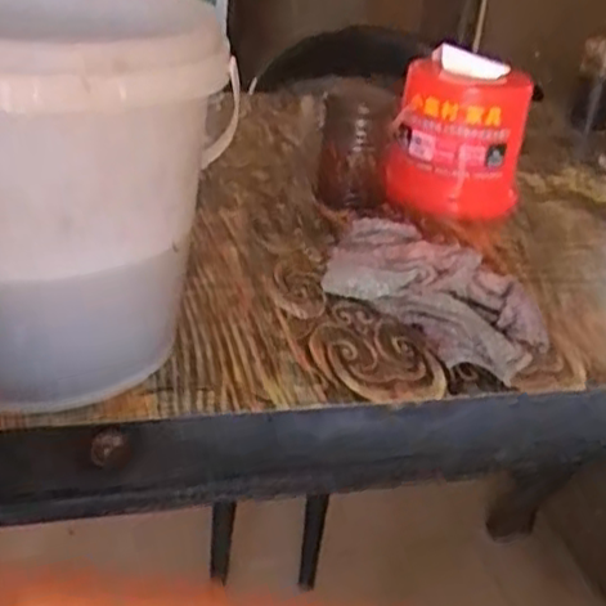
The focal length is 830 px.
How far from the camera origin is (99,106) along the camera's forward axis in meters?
0.372

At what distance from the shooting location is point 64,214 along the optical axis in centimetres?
39.6

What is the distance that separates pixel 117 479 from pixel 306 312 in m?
0.195

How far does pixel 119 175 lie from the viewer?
1.306 feet

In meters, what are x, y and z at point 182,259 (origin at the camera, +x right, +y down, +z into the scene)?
(-0.068, -0.024, 0.463)

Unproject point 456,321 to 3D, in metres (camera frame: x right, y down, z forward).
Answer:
(0.099, 0.012, 0.540)

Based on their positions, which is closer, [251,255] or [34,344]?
[34,344]

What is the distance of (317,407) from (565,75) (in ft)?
3.468

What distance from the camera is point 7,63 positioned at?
340mm

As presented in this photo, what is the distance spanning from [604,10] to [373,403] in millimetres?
1021

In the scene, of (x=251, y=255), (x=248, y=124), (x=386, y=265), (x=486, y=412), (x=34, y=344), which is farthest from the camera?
(x=248, y=124)

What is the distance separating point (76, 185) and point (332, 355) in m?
0.218

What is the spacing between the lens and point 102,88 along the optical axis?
36.6 cm

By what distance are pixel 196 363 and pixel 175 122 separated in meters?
0.163

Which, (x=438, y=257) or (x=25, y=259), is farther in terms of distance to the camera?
(x=438, y=257)

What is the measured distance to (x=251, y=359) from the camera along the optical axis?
546 millimetres

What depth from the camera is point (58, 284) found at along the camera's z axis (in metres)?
0.417

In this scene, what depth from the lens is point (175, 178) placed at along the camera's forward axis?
1.390 ft

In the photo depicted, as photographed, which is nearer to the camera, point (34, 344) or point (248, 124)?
point (34, 344)

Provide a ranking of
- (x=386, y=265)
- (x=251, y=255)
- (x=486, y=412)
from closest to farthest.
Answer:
(x=486, y=412) < (x=386, y=265) < (x=251, y=255)

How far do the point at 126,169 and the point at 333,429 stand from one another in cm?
19.6

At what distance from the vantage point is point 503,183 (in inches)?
31.80

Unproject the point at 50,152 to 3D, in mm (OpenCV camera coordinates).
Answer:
(-112, -67, 367)
